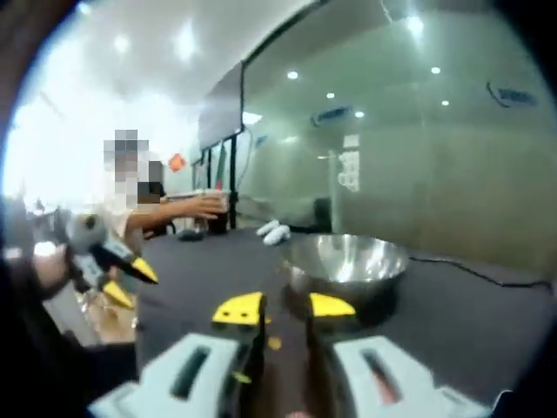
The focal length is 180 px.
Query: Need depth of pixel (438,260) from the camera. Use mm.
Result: About 373 mm.
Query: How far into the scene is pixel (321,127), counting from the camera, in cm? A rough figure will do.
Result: About 80 cm.
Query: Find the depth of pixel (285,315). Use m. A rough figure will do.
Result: About 0.24 m.
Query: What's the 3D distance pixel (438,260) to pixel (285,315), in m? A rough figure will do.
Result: About 0.45 m.
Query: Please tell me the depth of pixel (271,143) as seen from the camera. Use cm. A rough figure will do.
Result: About 114 cm.
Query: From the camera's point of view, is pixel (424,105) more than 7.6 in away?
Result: Yep.
